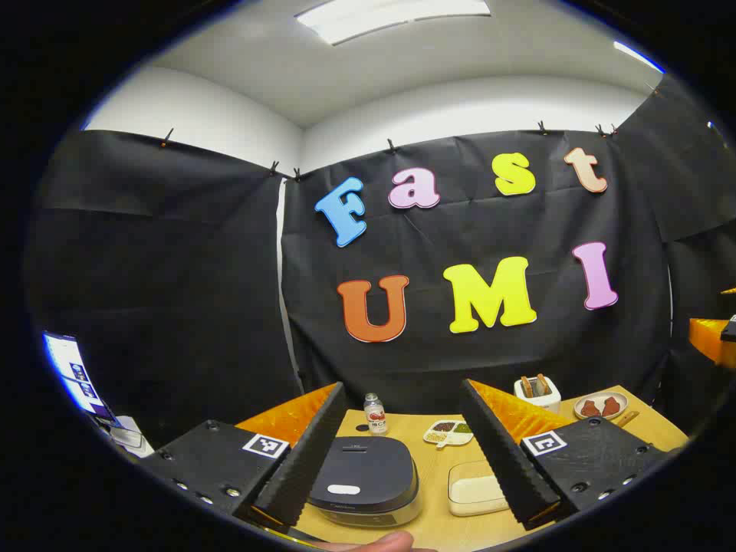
Between the point at (568, 219) and the point at (525, 179), the one that comes first in depth is the point at (568, 219).
As the crow flies, the point at (293, 349) to the point at (525, 179) is 1.40 metres.
In the depth comparison of the point at (290, 109) and the point at (293, 349), the closer one is the point at (293, 349).
The distance between the lens and the point at (233, 260) is 0.96 metres.
